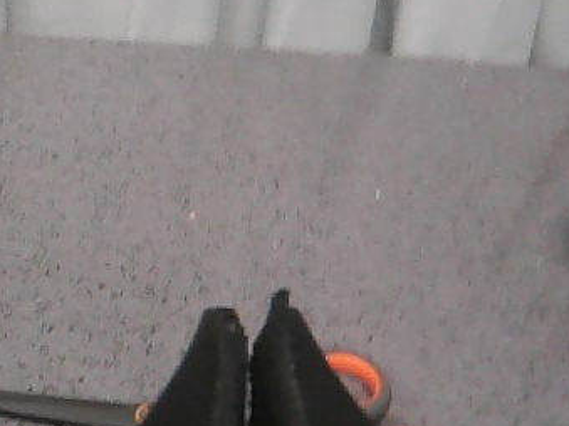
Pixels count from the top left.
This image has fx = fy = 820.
What depth would a depth sensor at the camera report for the scissors seen at 54,408?

It's about 13.6 inches away.

What depth would a depth sensor at the camera report for the point at 554,361?

It's about 17.0 inches away.

What depth would a depth sensor at the camera report for the point at 563,238?

It's about 20.4 inches away.

What depth would a depth sensor at the camera report for the point at 103,348?

It's about 14.9 inches away.

What depth would a depth sensor at the camera report for the point at 91,280?

It's about 16.1 inches away.

What depth would a depth sensor at the camera report for the point at 245,304?

It's about 16.5 inches away.

How much farther into the scene does the point at 267,163 lie than the point at 39,356?

Depth difference is 5.9 inches.

Now find how far the scissors seen at 54,408 is from the point at 245,304.

4.3 inches

